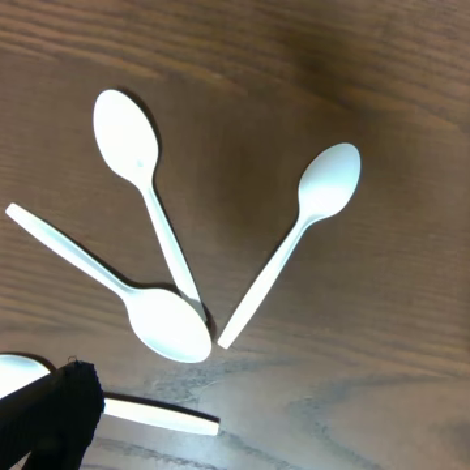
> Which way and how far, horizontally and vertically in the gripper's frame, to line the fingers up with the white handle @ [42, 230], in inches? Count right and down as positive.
(-6.7, 2.0)
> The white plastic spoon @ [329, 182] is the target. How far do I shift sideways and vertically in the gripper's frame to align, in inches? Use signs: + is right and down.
(1.0, 1.1)
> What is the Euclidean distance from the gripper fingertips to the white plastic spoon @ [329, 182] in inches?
8.7
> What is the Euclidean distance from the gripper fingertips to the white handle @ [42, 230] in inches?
10.1
